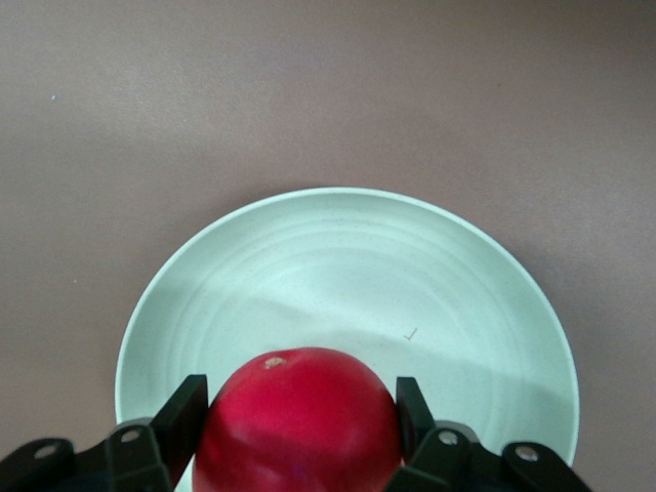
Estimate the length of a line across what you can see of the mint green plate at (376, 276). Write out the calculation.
Real size: about 19.7 cm
Opposite edges: (143, 296), (563, 335)
Size in pixels = sqrt((563 - 143)^2 + (335 - 296)^2) = 422 px
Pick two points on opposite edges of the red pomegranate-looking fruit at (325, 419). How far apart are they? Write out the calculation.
Real size: about 6.2 cm
Opposite edges: (207, 419), (397, 419)
Size in pixels = 397 - 207 = 190 px
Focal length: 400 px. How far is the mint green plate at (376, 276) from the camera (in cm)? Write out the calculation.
Depth = focal length * real size / size in pixels = 400 * 19.7 / 422 = 18.7 cm
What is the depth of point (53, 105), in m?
0.207
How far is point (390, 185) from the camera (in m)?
0.203
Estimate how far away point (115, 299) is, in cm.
22.0
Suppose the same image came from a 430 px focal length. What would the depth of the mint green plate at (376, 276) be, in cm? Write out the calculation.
Depth = focal length * real size / size in pixels = 430 * 19.7 / 422 = 20.1 cm
